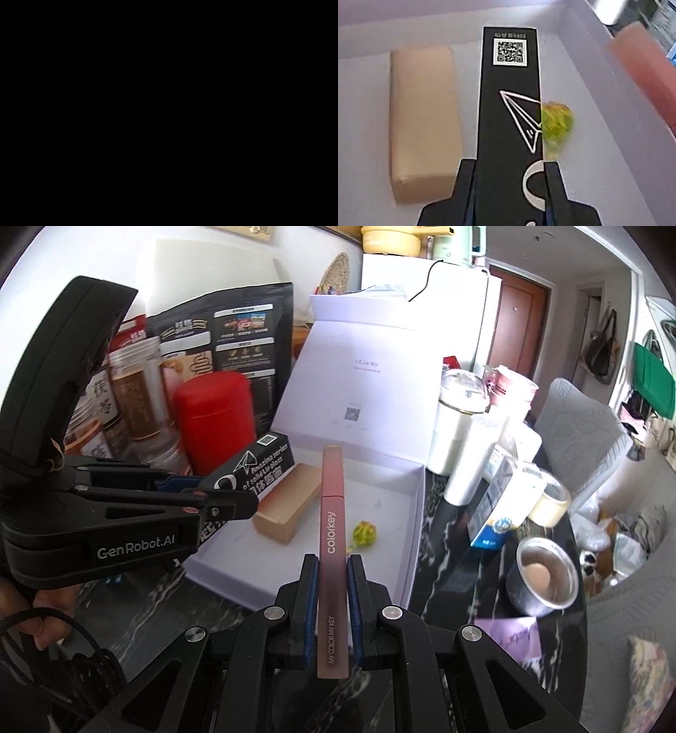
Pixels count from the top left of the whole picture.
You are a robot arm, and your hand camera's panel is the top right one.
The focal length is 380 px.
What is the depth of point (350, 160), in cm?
23.8
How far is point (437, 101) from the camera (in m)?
0.24
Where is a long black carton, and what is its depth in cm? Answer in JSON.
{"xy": [509, 150], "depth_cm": 10.5}
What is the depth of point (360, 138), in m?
0.25
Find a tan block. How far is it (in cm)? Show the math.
Pixel: (423, 119)
Endpoints: (389, 126), (460, 124)
Span in the image = √((460 - 389)² + (126 - 124)²) = 71 px
Real span ≈ 4.4 cm
Depth = focal length · real span / span in the image = 380 · 4.4 / 71 = 23.5 cm
